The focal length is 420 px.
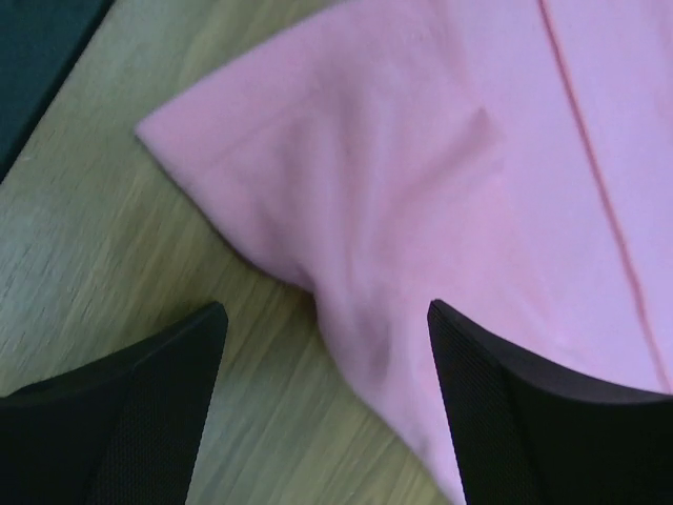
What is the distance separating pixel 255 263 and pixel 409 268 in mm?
65

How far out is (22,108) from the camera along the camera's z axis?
0.119m

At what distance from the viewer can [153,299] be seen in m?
0.141

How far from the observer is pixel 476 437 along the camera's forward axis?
0.100 meters

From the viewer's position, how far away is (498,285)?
0.196 m

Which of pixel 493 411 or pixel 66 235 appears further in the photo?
pixel 66 235

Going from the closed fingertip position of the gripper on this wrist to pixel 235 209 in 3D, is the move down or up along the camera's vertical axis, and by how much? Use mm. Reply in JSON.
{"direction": "up", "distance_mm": 35}

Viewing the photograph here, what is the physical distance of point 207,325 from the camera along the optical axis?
133 millimetres

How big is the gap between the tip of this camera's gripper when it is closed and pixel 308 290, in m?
0.014

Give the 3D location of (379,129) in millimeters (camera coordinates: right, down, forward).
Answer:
(16, -48, 159)

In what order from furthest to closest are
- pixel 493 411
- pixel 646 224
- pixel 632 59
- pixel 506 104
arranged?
1. pixel 646 224
2. pixel 632 59
3. pixel 506 104
4. pixel 493 411

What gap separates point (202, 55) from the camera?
0.134 metres

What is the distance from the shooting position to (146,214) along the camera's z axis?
13.5 centimetres

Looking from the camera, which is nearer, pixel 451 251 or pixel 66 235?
pixel 66 235

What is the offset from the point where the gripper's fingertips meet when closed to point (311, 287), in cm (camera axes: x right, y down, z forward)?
(-0.5, -0.7, 1.2)

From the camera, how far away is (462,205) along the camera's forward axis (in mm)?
180

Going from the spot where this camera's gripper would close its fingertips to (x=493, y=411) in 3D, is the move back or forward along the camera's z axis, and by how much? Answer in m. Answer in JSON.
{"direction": "back", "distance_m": 0.061}

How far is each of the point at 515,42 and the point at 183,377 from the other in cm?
18.3

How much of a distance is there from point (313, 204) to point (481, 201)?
0.078 meters

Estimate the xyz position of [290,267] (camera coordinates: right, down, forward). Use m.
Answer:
(-0.018, 0.005, 0.156)

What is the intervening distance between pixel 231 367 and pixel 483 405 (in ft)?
0.313

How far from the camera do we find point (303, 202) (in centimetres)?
15.3

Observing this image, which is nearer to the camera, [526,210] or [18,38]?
[18,38]

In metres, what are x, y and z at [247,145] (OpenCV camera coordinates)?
(-0.031, -0.037, 0.141)

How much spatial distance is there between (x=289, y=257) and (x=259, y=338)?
0.108 ft

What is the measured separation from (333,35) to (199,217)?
3.11 inches

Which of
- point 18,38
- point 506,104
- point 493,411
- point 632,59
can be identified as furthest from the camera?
point 632,59
